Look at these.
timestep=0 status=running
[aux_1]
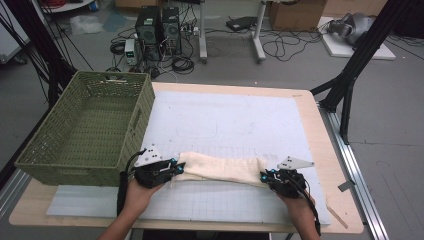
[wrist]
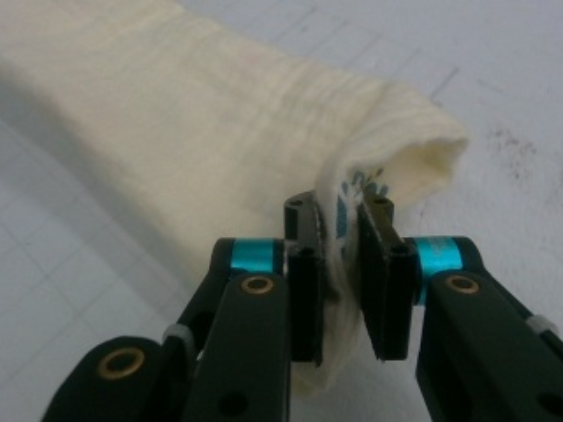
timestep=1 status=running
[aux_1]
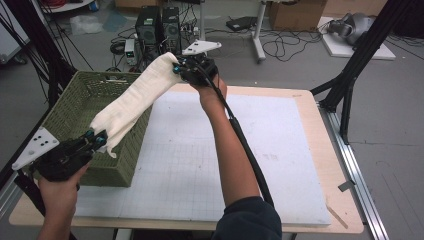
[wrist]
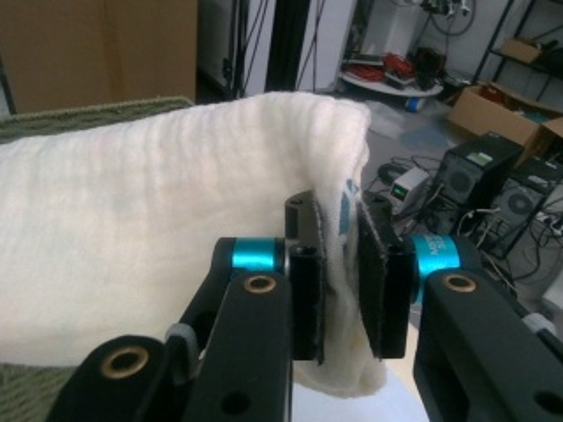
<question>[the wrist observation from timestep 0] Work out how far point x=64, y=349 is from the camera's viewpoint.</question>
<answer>roughly 115 millimetres</answer>
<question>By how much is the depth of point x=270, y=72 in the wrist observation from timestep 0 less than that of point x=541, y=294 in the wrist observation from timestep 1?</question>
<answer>1274 millimetres</answer>
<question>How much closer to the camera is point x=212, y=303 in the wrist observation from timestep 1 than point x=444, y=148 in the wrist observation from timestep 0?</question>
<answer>40 millimetres</answer>
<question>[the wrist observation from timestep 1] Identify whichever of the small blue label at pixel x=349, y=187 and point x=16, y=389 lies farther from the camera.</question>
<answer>point x=16, y=389</answer>
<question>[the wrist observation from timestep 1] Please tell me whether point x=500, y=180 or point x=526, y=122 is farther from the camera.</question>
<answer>point x=526, y=122</answer>
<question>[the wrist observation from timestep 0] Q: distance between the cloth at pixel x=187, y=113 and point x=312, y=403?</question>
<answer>roughly 107 millimetres</answer>
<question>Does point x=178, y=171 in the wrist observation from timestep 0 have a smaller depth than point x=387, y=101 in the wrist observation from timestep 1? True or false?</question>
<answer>true</answer>
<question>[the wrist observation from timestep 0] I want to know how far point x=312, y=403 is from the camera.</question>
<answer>roughly 89 millimetres</answer>
